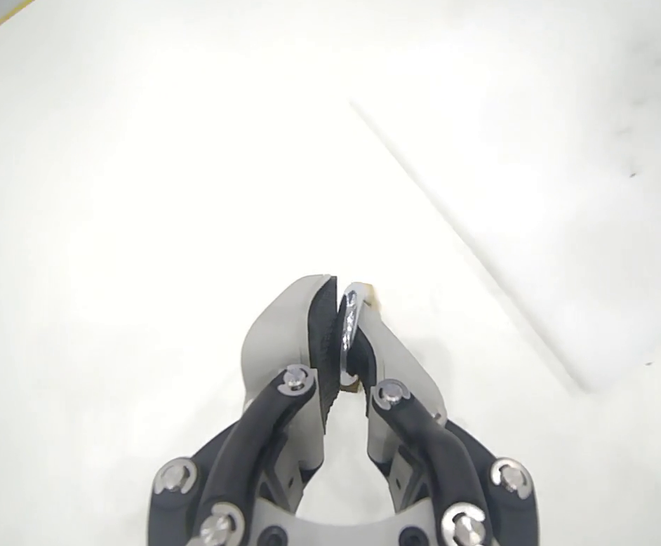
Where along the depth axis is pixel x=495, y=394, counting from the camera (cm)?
About 15.2 cm from the camera.
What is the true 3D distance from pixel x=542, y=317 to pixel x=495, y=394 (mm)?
Around 45 mm, point to point.
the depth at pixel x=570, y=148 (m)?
Maybe 0.174 m.
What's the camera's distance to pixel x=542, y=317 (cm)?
Depth: 15.7 cm.
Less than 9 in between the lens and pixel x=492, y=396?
yes
